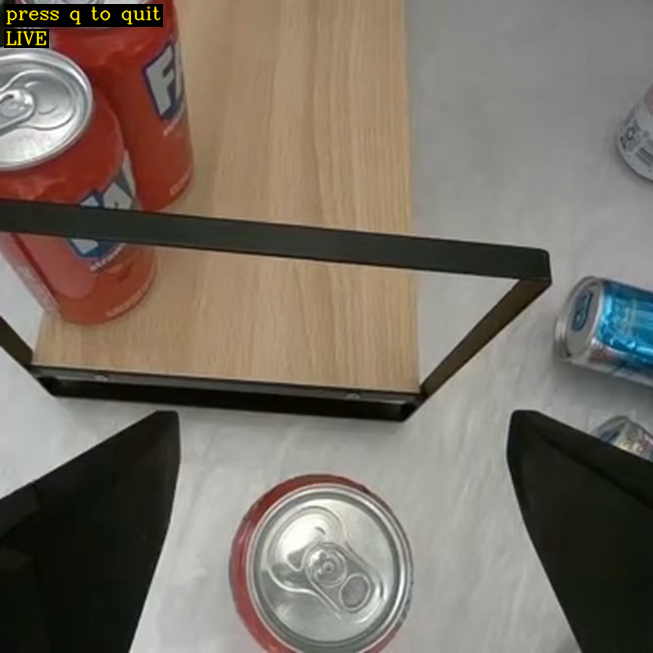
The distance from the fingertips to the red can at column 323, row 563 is 9.7 centimetres.
